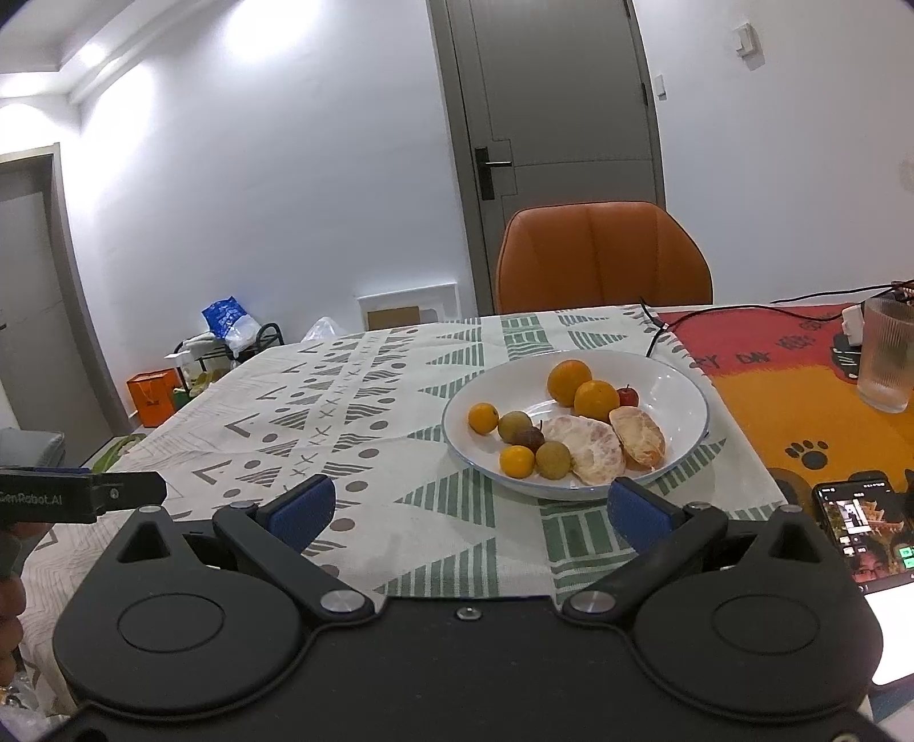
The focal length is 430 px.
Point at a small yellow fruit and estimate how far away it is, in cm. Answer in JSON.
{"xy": [515, 459], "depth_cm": 29.4}
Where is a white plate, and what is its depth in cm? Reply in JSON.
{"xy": [515, 384], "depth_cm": 39.7}
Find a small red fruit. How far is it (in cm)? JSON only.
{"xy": [626, 395], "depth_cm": 34.8}
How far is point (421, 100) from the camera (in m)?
1.54
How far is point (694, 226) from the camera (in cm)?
138.9
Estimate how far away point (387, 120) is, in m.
1.59
